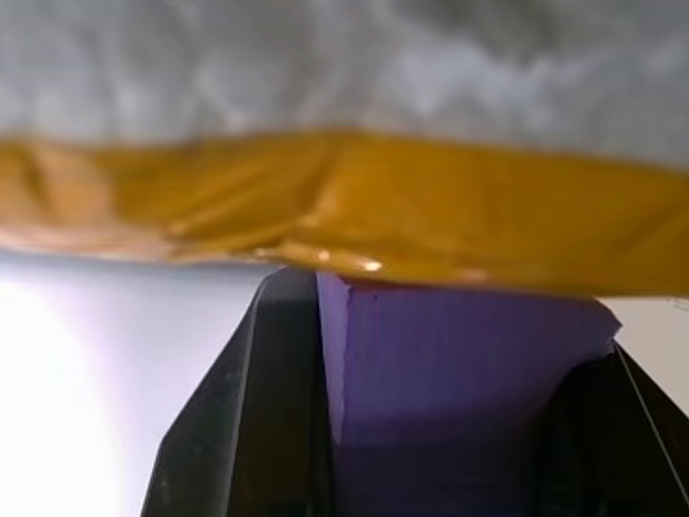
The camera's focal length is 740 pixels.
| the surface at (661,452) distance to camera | 2.6 inches. |
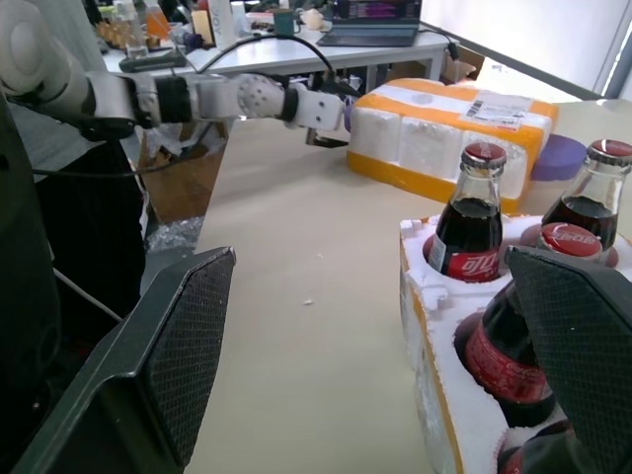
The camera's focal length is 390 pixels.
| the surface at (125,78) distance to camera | 18.1 inches. |
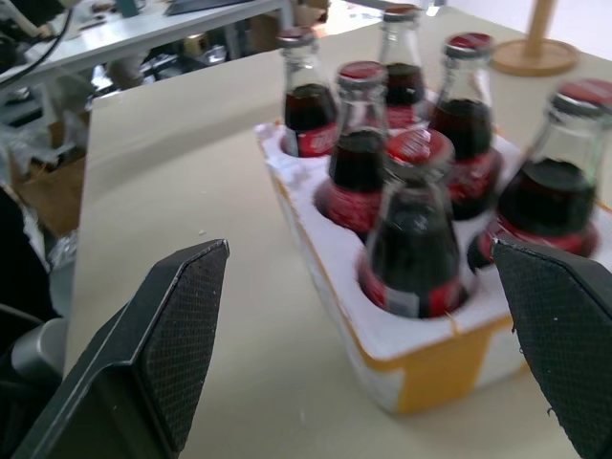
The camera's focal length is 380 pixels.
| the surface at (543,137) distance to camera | 7.3 inches. |
